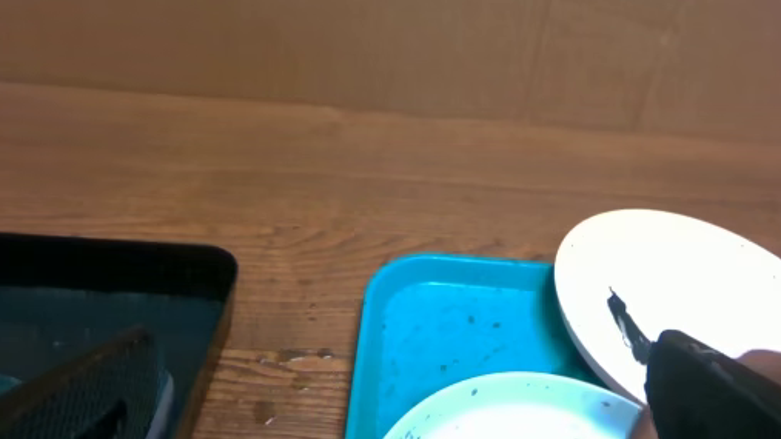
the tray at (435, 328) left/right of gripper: right
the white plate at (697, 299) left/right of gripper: right
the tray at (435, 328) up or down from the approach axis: down
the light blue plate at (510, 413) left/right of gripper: right
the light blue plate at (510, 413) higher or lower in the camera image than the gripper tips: lower
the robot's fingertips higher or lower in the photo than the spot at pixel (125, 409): higher
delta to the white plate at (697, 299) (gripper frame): right 205 mm, down 159 mm, forward 205 mm
